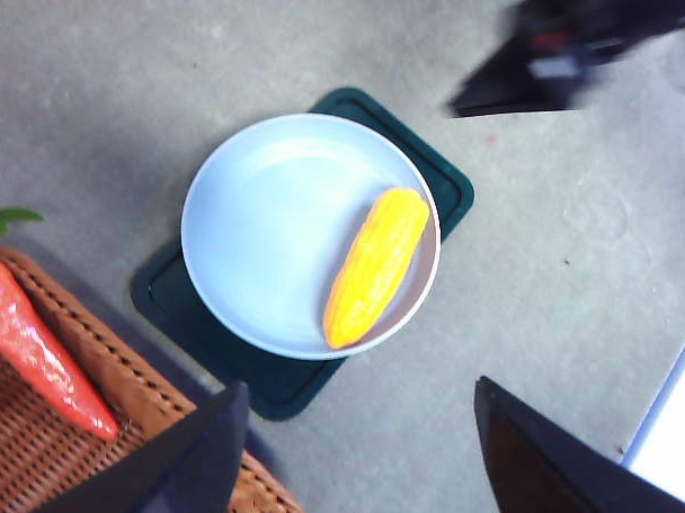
Counting pixel rows from the top of the image, which of the corn located at column 377, row 263 or the red-orange carrot located at column 45, row 360 has the higher row index? Answer: the red-orange carrot
Does the red-orange carrot located at column 45, row 360 fall inside the right half of the frame? Answer: no
